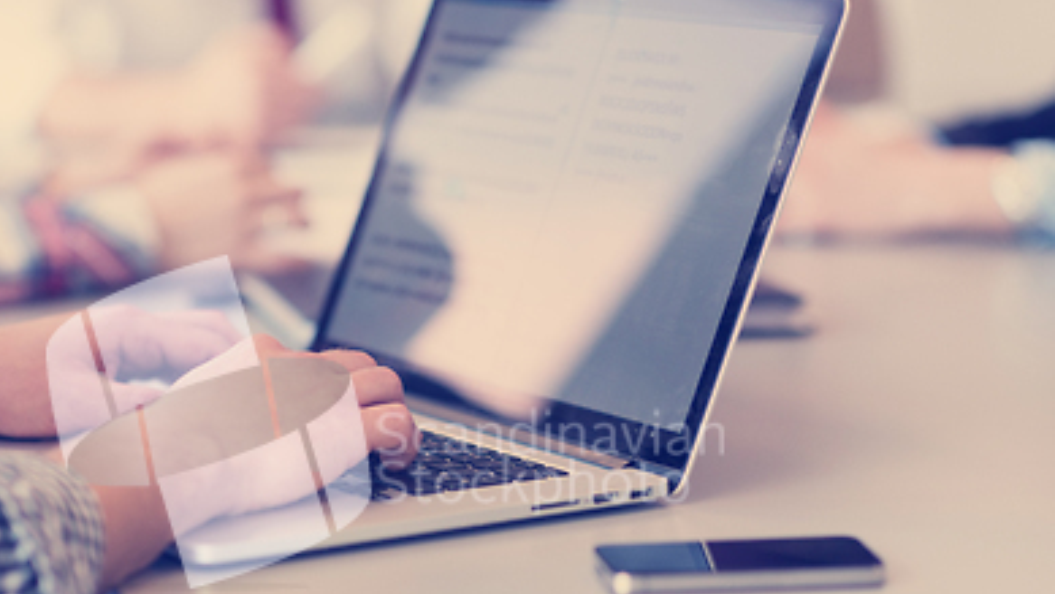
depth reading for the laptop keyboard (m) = 0.748
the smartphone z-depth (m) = 0.661
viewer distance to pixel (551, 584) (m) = 0.665
